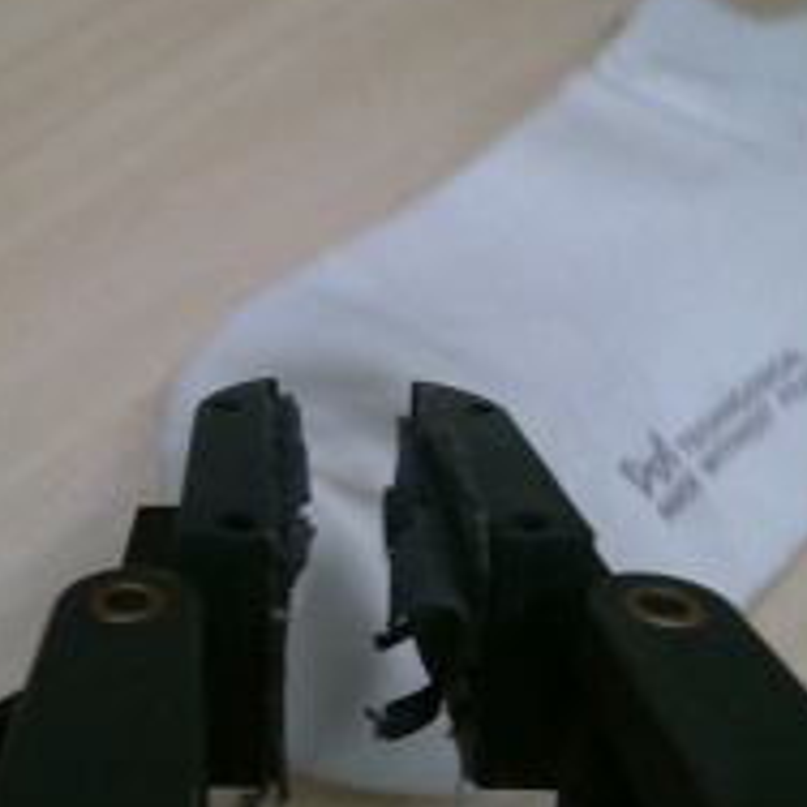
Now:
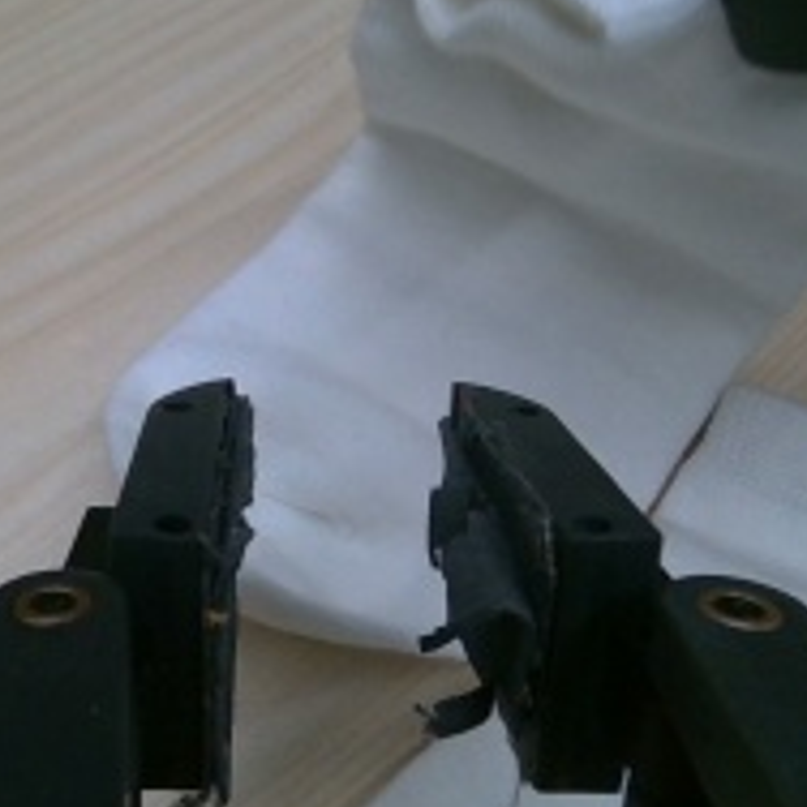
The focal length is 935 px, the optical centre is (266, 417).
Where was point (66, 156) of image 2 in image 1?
out of view
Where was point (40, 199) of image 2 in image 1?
out of view
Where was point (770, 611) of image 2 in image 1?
on the gripper
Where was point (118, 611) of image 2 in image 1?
on the gripper
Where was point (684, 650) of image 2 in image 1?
on the gripper
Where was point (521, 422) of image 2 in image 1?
on the gripper
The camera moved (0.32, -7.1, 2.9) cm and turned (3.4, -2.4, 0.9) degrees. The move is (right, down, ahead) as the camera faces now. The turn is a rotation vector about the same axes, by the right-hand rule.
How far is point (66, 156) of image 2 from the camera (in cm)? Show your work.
In image 1: out of view, so can't triangulate
Depth ≈ 19.5 cm
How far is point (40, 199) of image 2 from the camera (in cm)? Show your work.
In image 1: out of view, so can't triangulate
Depth ≈ 18.9 cm
